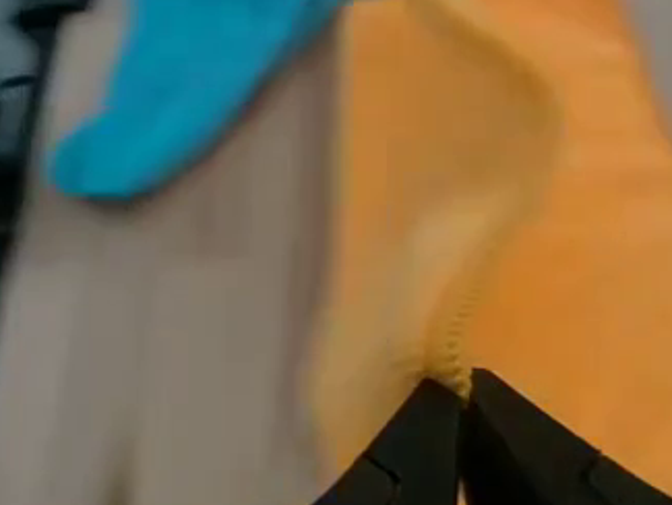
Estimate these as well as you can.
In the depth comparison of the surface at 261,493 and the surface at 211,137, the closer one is the surface at 261,493.
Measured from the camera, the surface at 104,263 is 373 mm away.
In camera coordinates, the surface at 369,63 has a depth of 381 mm.
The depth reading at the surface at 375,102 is 369 mm.
